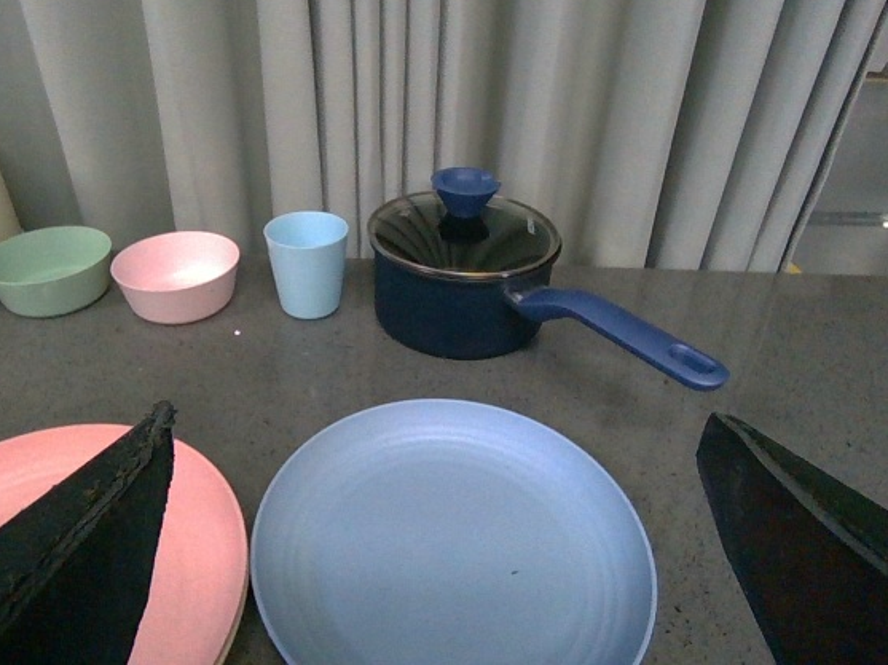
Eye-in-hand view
Query: Would telling the robot to swing its gripper leftward in the camera frame send it toward it or away from it, with respect to the long handle?
Result: away from it
Query: In a selfie-style mirrored version of this photo, is the long handle on the left side?
Result: yes
